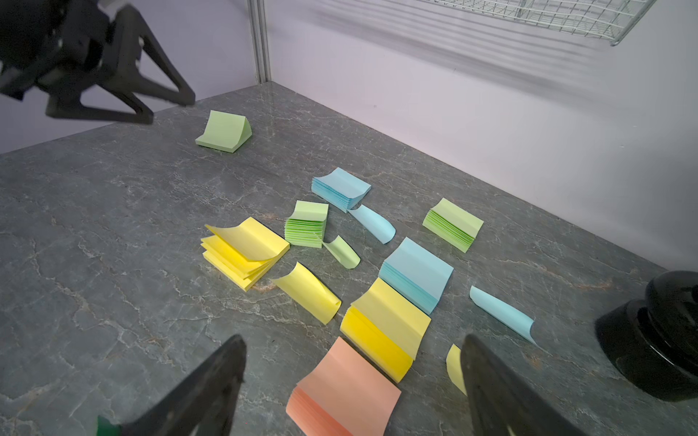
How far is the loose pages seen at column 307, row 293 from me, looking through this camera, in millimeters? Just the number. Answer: 300
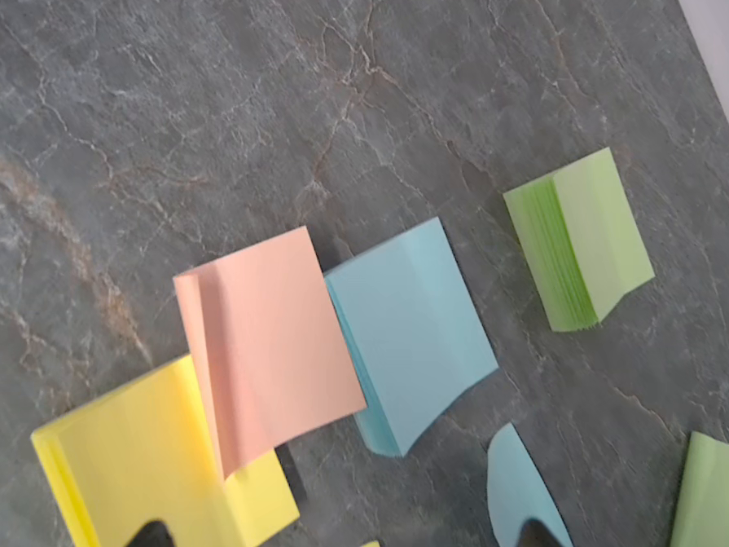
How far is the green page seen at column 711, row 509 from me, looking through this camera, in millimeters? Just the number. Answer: 321
